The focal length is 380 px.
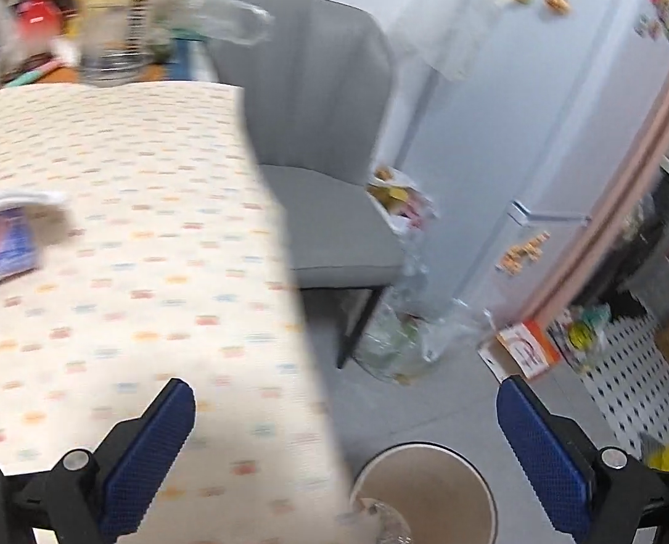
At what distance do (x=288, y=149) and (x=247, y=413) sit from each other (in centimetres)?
89.5

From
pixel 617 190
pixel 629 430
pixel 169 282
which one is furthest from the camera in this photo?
pixel 629 430

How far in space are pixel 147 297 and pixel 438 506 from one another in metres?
0.63

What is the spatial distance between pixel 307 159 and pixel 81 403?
3.071 ft

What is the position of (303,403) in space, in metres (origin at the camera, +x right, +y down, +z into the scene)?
(-0.017, 0.070, 0.194)

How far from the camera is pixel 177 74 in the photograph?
52.2 cm

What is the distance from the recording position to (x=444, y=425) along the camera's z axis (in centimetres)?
105.1

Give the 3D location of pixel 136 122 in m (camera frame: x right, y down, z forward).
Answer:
(-0.226, -0.170, 0.367)

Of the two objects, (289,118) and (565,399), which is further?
(565,399)

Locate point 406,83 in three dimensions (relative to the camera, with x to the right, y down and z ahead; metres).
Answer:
(0.232, -0.615, 1.114)

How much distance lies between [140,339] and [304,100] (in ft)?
2.83

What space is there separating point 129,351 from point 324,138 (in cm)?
89.2

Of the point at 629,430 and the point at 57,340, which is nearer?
the point at 57,340

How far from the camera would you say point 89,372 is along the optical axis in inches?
6.48

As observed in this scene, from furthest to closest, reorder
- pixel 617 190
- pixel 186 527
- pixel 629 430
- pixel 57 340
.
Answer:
pixel 629 430
pixel 617 190
pixel 57 340
pixel 186 527

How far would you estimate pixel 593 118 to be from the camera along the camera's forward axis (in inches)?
27.73

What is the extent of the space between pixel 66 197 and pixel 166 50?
454 mm

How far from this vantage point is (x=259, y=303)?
0.23 meters

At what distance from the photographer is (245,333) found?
215 millimetres

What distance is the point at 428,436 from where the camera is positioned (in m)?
1.01

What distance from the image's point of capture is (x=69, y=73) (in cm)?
45.2

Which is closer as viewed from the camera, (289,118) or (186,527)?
(186,527)

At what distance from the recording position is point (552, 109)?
761 millimetres
